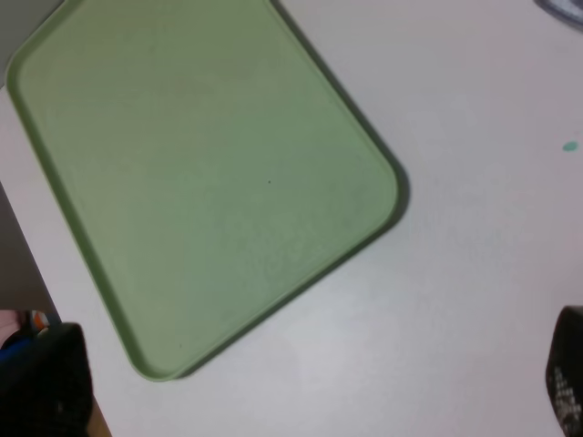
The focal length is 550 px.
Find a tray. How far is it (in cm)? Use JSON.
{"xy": [182, 182], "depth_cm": 47.6}
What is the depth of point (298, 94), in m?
0.44
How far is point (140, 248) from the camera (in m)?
0.48
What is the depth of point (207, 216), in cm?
46.2
